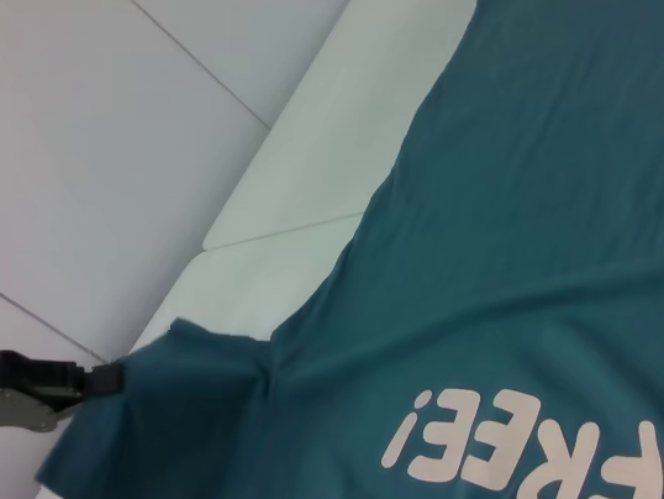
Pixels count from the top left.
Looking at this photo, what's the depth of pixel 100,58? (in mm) 907 mm
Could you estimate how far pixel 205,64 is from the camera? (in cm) 98.6 cm
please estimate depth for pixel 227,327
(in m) 0.716 m
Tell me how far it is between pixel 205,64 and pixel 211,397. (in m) 0.558 m
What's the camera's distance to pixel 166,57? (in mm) 954 mm
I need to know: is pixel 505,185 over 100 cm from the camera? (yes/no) No
